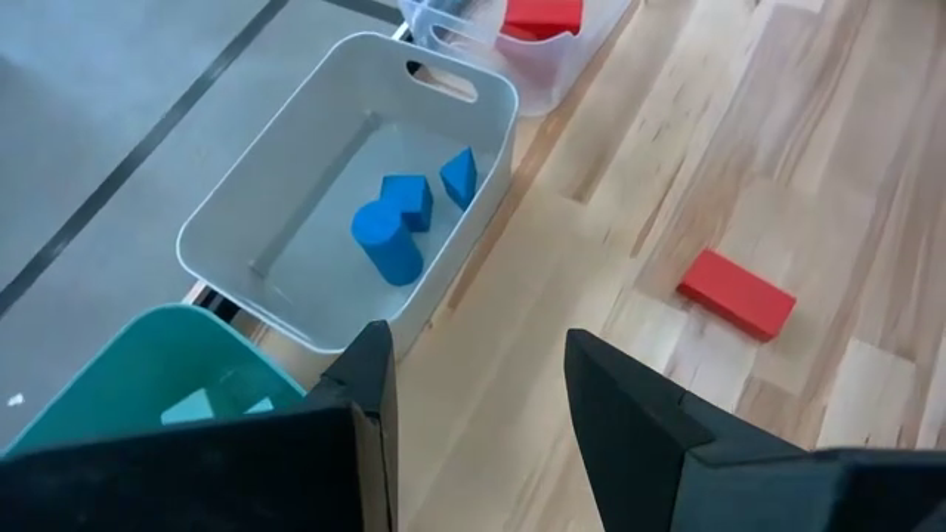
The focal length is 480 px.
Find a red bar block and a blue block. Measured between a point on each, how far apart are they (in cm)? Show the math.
Red bar block: pixel (750, 303), depth ≈ 28.3 cm
Blue block: pixel (382, 237), depth ≈ 27.6 cm
Gap across the image ≈ 22.0 cm
Depth gap = 28.3 - 27.6 = 0.7 cm
Total distance = √(gap across the image² + depth gap²) = √(22.0² + 0.7²) = 22.0 cm
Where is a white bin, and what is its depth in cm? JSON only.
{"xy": [365, 124], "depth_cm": 37.2}
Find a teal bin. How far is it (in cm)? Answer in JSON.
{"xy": [179, 361], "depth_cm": 28.6}
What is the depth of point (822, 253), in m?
0.30
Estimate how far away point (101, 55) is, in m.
1.73
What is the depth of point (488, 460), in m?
0.28
